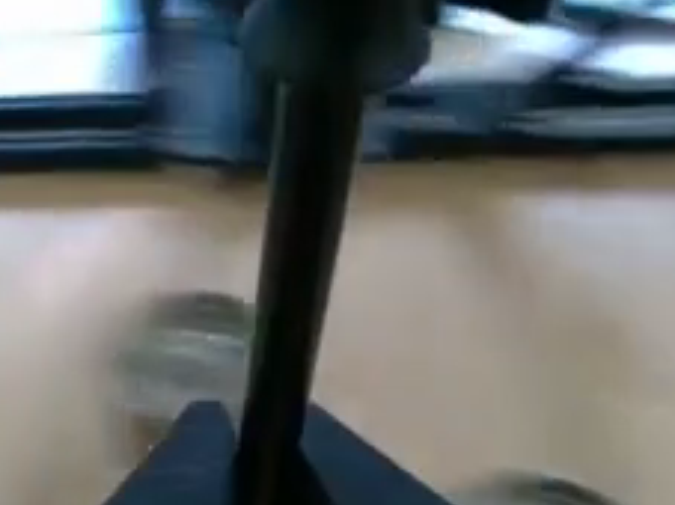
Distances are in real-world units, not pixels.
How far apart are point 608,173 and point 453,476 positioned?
0.272 meters

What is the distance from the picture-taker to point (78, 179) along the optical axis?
649 mm

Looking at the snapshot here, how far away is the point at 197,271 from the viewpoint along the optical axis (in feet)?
1.876

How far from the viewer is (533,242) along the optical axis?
597 mm

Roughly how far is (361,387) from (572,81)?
0.306m

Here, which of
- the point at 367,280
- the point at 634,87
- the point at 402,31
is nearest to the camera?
the point at 402,31

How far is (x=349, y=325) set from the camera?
0.539 meters

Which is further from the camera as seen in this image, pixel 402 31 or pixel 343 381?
pixel 343 381

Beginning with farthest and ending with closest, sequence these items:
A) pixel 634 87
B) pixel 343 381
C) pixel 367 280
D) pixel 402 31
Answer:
pixel 634 87 → pixel 367 280 → pixel 343 381 → pixel 402 31

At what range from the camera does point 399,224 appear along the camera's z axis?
609 mm

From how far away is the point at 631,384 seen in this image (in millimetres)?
507

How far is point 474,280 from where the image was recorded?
56.7 centimetres

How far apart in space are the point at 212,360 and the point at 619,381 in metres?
0.224

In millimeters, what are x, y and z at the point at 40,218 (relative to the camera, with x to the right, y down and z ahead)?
(-196, -23, 611)

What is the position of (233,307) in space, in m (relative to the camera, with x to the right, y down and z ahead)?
(-0.046, 0.024, 0.417)

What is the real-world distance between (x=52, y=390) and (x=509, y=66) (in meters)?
0.396

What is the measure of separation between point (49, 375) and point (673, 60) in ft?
1.586

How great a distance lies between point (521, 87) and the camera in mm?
685

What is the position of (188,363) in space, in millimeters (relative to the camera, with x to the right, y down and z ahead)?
(-61, 45, 386)

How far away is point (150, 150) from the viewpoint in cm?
64.9

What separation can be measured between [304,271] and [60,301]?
1.614ft

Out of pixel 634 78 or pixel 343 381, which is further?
pixel 634 78

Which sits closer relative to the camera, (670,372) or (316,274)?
(316,274)
